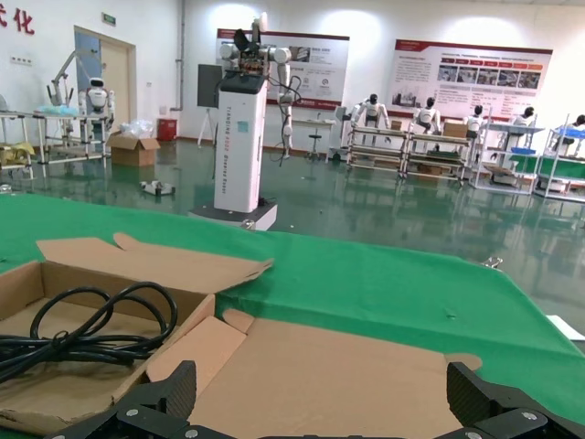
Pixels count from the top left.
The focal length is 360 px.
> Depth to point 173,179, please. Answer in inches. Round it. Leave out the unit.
182
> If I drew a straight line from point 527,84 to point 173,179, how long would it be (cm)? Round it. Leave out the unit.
570
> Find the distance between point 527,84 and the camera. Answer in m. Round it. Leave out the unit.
5.72
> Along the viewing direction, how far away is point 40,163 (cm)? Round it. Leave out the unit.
423
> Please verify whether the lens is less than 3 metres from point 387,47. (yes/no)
No.
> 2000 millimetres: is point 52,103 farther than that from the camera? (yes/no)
Yes.
